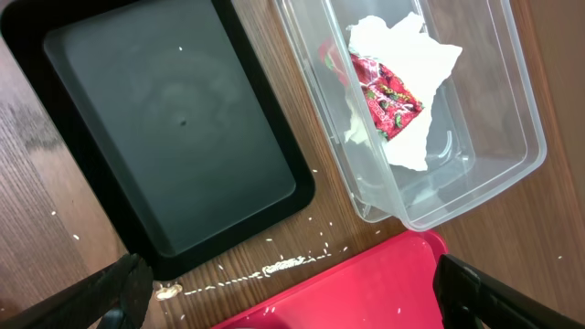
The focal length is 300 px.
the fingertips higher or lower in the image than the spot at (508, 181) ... Lower.
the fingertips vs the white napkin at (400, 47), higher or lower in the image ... Lower.
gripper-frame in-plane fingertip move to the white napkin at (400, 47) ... 12.2 centimeters to the right, then 4.5 centimeters up.
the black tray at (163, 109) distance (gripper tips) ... 26.5 centimeters.
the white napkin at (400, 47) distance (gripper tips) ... 31.6 centimeters.
